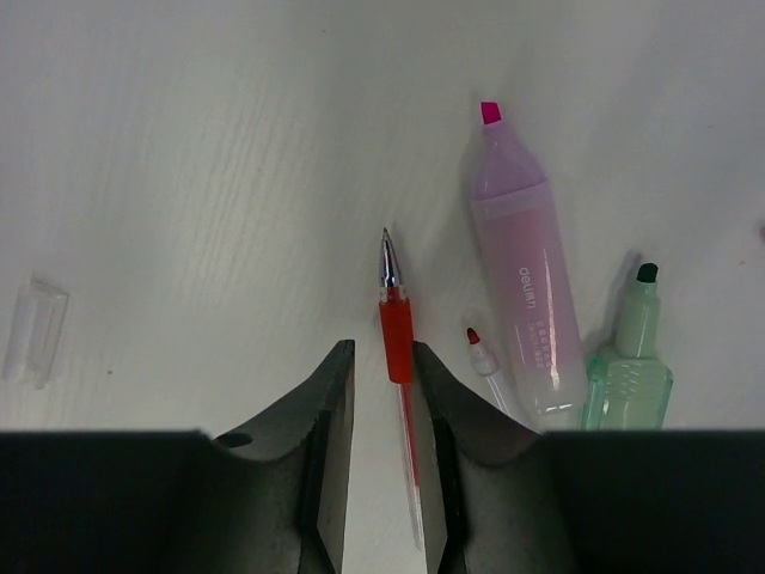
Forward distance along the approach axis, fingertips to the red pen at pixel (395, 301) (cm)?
1.6
